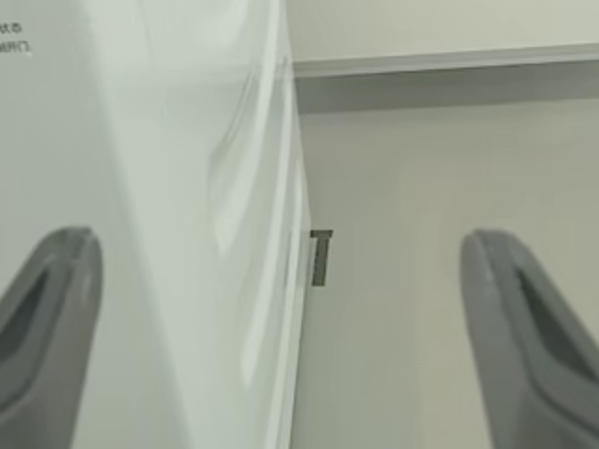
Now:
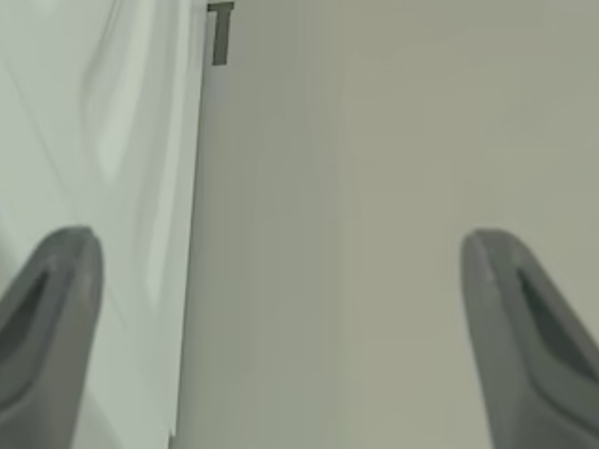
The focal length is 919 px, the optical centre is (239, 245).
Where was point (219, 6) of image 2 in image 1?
[320, 233]
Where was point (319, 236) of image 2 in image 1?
[405, 446]
